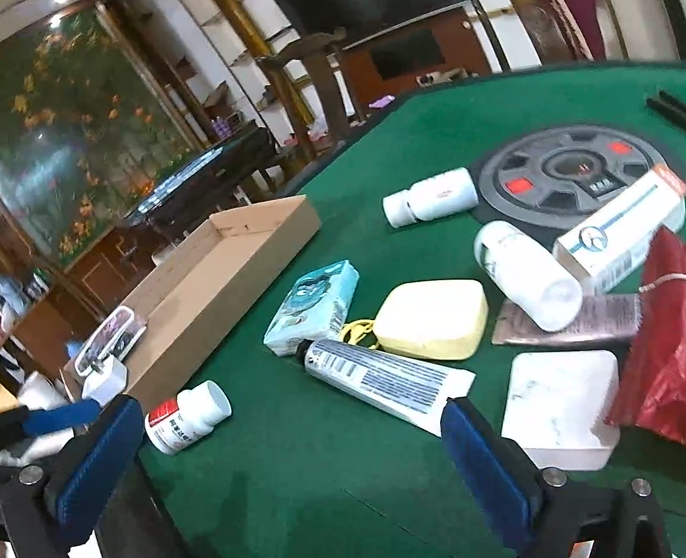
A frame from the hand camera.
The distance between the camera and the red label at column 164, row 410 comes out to 210 millimetres.
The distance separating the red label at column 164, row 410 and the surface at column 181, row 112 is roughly 3569 millimetres.
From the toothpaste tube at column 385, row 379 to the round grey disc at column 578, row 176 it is 243 millimetres.
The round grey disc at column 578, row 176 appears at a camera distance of 255 millimetres.
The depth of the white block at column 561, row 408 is 118 millimetres.
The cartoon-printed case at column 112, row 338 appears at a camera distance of 333 millimetres.
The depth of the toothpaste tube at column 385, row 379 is 185 millimetres.
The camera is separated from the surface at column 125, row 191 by 2662 millimetres.
